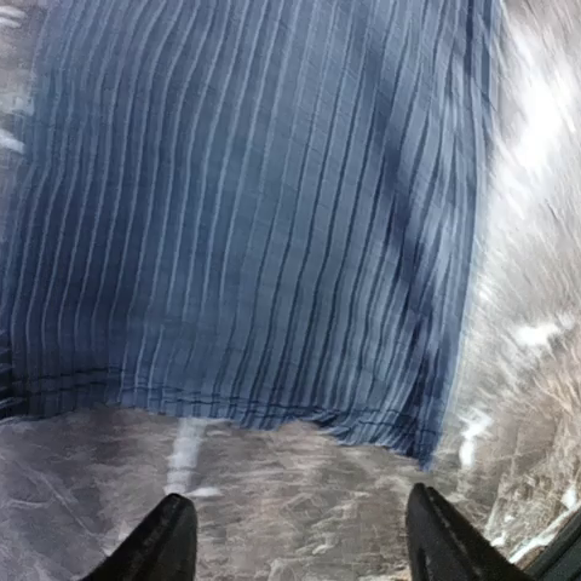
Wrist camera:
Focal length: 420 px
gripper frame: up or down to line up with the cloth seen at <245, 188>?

up

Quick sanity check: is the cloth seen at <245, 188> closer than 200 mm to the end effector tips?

yes

